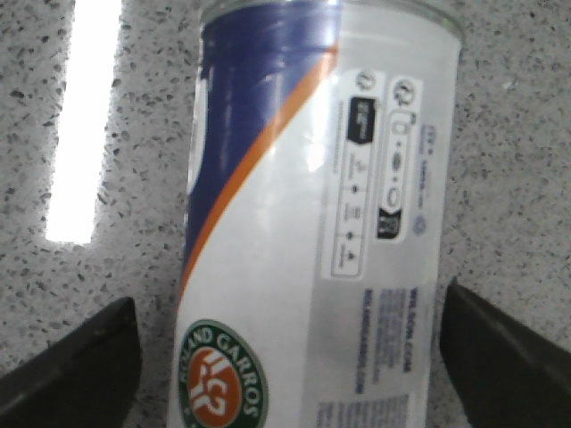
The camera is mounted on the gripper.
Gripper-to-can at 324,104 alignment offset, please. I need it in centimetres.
right 0.6; up 5.8
